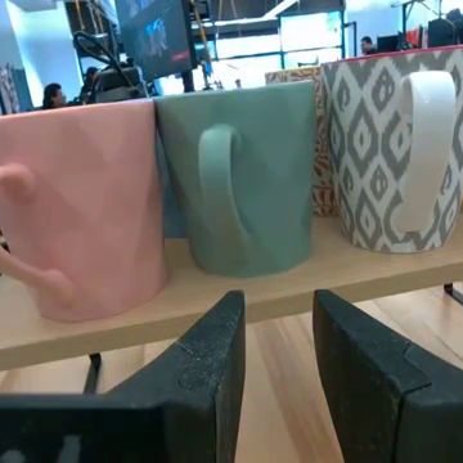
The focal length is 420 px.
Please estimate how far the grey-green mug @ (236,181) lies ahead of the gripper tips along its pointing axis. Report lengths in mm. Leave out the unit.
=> 103
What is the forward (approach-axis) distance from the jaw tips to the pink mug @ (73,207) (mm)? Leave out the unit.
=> 78
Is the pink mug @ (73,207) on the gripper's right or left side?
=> left
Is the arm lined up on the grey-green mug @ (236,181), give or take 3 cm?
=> yes
